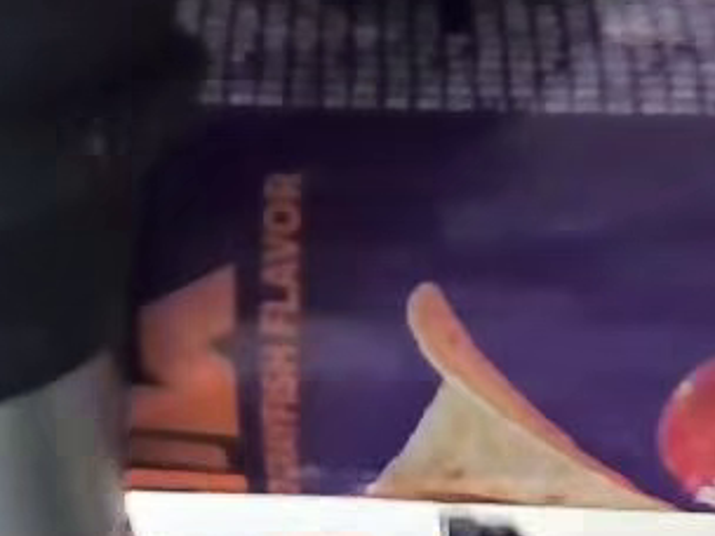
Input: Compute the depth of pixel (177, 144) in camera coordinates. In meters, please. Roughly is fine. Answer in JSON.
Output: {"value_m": 0.07}
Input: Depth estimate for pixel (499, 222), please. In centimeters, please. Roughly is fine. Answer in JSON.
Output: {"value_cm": 7}
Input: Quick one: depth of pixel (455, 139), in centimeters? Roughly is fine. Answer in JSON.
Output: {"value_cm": 7}
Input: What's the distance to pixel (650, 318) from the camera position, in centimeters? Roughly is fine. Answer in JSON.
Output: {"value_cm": 8}
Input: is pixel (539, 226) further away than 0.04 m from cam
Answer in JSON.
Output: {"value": true}
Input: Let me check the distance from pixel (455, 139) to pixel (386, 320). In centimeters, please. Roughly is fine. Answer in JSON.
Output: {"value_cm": 2}
